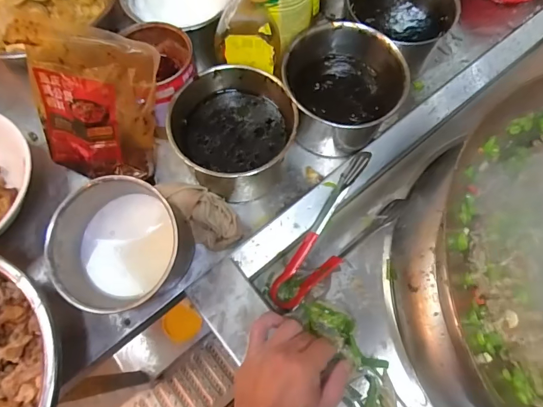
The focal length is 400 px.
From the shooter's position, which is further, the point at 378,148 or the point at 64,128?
the point at 378,148

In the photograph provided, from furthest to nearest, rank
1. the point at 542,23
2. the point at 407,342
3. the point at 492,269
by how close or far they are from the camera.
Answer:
the point at 542,23 → the point at 407,342 → the point at 492,269

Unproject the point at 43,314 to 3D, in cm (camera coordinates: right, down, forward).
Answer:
(-21.9, 10.6, 38.7)

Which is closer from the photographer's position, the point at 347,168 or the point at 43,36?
the point at 43,36

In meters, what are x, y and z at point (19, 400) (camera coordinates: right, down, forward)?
(-0.239, 0.186, 0.385)

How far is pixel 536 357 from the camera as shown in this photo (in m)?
0.43

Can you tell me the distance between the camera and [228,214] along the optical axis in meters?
0.49

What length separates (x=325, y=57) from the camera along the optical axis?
0.55m

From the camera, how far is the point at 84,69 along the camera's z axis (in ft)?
1.41

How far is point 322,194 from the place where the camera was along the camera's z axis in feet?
1.77

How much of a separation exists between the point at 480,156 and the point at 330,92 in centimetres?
20.8

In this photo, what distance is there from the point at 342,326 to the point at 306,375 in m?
0.13

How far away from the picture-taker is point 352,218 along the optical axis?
0.56m

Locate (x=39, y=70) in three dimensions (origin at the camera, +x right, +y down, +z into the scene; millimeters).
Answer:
(-256, -148, 436)

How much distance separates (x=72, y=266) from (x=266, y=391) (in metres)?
0.25

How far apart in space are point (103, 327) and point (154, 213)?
0.15m

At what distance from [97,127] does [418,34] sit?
0.47 metres

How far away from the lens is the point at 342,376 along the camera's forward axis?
1.392 ft

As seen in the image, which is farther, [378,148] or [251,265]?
[378,148]

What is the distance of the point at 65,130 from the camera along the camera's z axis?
49.0 centimetres

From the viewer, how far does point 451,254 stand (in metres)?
0.45

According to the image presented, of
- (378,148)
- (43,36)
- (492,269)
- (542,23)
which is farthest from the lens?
(542,23)

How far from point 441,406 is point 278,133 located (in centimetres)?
38.4
